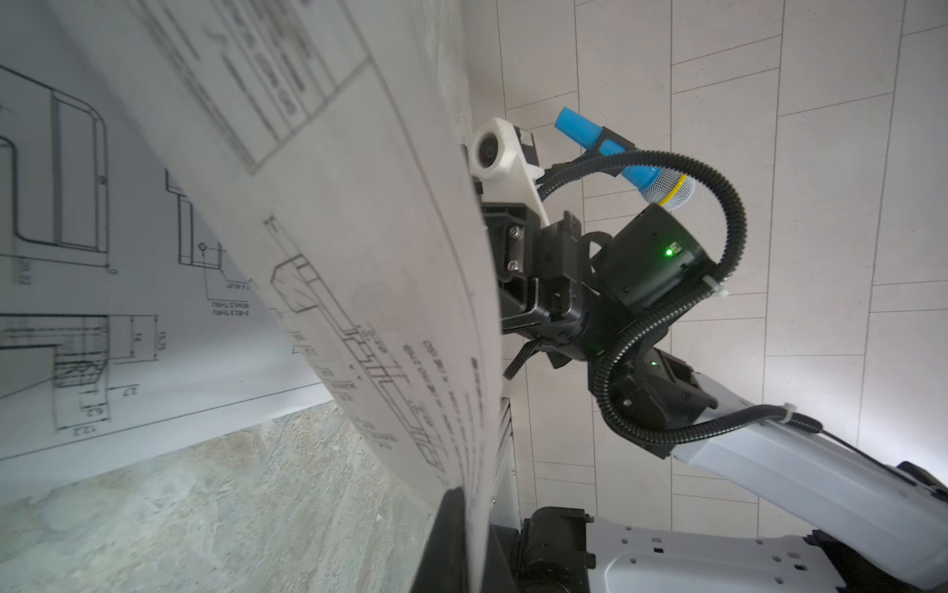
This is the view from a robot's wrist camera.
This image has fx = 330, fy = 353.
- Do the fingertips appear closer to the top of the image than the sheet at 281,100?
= no
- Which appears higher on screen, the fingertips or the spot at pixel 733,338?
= the spot at pixel 733,338
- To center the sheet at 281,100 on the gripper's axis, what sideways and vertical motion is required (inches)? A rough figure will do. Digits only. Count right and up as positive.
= -1, 4
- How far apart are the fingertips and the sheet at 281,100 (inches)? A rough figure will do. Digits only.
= 4
